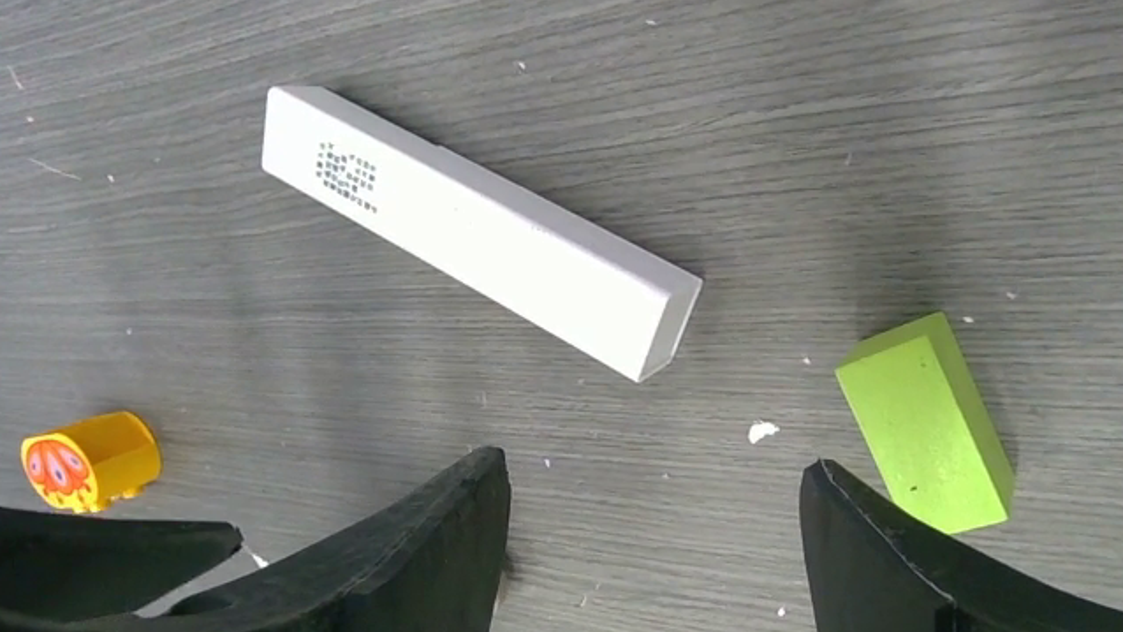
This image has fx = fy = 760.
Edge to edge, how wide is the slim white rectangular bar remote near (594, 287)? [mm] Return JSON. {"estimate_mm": 33}
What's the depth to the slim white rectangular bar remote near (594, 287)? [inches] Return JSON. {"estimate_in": 8.3}
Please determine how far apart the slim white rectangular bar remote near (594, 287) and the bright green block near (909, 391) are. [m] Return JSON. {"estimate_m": 0.088}
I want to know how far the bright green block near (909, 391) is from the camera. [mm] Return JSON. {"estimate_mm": 183}
